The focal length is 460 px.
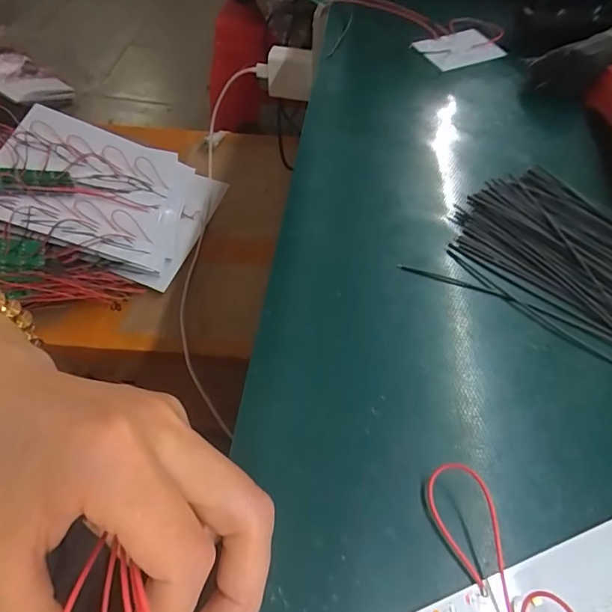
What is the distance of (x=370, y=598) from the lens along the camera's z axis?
0.154 m

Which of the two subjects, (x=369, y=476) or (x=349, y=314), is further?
(x=349, y=314)

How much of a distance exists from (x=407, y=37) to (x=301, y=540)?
405mm

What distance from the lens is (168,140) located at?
30.16 inches

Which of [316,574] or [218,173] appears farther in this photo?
[218,173]

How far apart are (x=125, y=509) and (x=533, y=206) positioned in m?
0.258

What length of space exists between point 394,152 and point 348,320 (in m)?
0.149

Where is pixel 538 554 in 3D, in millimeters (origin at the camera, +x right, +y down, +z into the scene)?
(83, 89, 165)

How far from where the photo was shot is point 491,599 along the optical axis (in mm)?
157

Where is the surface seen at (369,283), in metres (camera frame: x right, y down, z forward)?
(0.032, -0.011, 0.236)

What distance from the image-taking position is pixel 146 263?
0.600 m

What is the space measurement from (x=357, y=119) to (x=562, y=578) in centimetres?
28.7

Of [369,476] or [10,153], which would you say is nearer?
[369,476]

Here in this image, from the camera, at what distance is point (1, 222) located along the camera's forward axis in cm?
55.0

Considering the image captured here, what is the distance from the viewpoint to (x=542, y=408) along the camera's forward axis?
201 mm

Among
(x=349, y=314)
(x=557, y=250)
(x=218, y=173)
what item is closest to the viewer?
(x=349, y=314)

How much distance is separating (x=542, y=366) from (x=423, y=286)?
0.067 meters

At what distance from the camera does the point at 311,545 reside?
163mm

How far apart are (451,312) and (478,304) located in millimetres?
17

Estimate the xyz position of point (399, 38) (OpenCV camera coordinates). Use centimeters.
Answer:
(8.1, -23.2, 40.0)

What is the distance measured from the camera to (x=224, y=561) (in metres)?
0.141

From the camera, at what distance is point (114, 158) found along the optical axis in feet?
2.191

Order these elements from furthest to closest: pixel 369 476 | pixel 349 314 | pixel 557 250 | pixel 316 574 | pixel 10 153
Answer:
pixel 10 153, pixel 557 250, pixel 349 314, pixel 369 476, pixel 316 574
